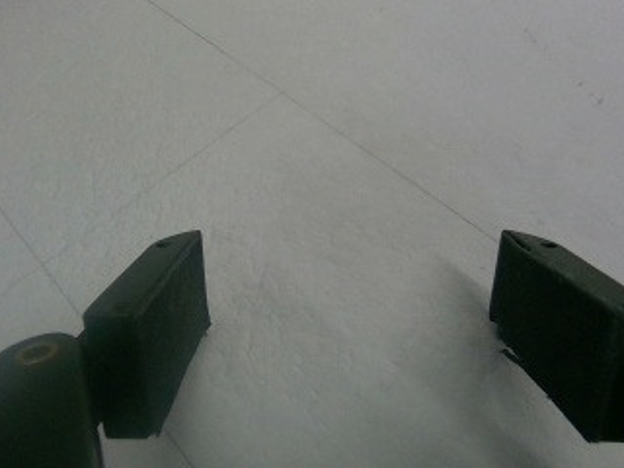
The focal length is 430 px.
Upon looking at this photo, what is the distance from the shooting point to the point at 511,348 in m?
0.104

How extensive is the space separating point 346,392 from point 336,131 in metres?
0.083

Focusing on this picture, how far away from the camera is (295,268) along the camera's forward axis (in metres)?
0.119

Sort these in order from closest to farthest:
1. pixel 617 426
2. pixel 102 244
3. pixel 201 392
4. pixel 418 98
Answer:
1. pixel 617 426
2. pixel 201 392
3. pixel 102 244
4. pixel 418 98

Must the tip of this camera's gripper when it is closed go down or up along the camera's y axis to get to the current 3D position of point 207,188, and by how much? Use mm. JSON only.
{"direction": "up", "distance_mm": 21}

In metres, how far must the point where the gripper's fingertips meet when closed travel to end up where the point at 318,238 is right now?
0.014

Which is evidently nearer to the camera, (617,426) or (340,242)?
(617,426)

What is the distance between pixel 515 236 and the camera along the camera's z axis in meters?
0.084

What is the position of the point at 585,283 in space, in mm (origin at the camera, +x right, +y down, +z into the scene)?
(44, 8, 68)

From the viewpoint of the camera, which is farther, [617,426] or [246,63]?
[246,63]

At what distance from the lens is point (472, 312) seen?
0.367 feet

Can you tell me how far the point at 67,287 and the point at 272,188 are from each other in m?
0.065

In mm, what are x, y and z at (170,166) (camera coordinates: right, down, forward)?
(-46, -22, 137)

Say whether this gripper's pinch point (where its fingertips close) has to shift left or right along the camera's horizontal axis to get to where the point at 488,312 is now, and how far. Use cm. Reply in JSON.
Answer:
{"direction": "right", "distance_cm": 3.8}

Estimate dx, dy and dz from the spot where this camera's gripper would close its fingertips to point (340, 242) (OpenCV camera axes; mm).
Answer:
(0, -4, 10)

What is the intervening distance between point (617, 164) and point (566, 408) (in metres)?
0.097

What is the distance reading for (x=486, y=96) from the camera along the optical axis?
149 millimetres

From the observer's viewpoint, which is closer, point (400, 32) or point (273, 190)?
point (273, 190)

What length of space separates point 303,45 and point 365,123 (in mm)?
46

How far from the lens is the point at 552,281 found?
0.243 feet

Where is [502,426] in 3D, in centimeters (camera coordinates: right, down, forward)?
(4.5, 4.5, 9.9)

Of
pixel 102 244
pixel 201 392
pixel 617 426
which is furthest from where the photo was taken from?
pixel 102 244

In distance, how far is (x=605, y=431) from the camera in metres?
0.065

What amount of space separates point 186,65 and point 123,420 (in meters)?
0.134

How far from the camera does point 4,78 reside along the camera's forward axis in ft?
0.521

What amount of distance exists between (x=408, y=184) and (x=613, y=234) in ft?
0.197

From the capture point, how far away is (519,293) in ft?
0.277
